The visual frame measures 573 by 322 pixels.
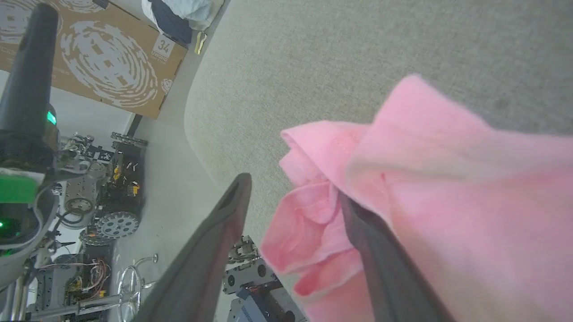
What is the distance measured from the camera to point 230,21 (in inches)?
14.72

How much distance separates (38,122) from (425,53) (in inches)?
11.26

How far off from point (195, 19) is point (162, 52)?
437 millimetres

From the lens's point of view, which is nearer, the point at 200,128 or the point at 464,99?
the point at 464,99

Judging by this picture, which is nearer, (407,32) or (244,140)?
(407,32)

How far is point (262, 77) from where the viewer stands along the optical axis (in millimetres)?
264

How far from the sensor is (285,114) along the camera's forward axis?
22.0 centimetres

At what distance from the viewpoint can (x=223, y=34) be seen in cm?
37.8

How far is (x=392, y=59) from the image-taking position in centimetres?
15.3

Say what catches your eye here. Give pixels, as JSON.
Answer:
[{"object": "garment", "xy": [447, 179]}]

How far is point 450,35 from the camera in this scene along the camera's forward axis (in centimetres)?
13.0

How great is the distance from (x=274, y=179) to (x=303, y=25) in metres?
0.165

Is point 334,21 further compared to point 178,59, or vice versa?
point 178,59

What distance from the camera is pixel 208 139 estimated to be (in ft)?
1.071

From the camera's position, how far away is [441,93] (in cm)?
12.8

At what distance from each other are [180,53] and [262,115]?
1488 mm

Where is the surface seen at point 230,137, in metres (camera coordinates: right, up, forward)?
(-0.071, 0.030, 0.286)

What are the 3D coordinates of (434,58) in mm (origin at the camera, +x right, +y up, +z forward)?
(93, 63, 134)
